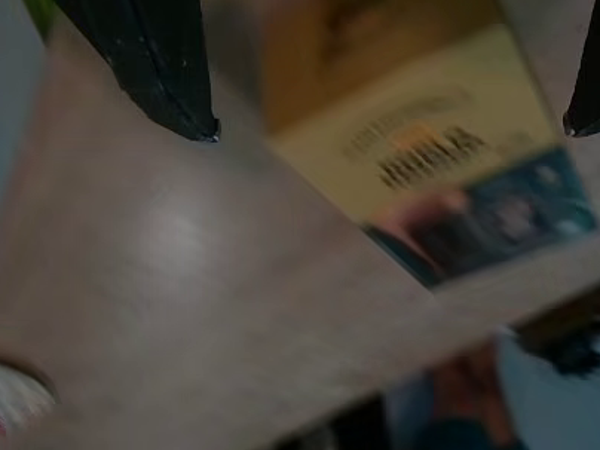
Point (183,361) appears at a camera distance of 0.505 meters.
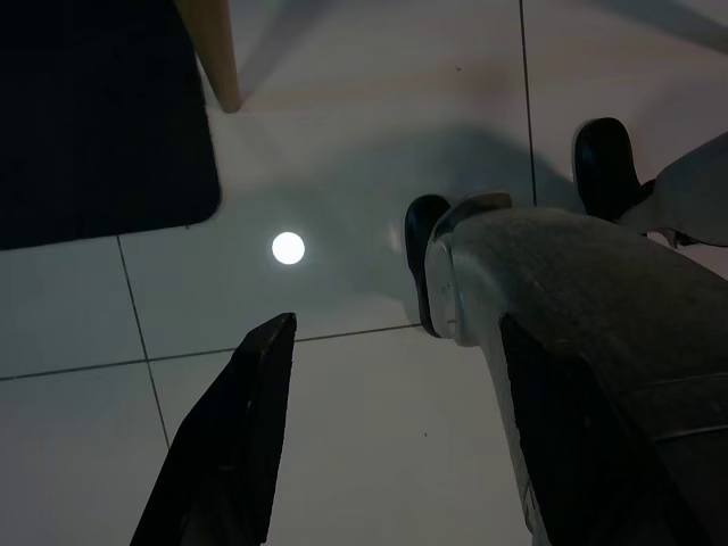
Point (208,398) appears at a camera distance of 0.078 meters.
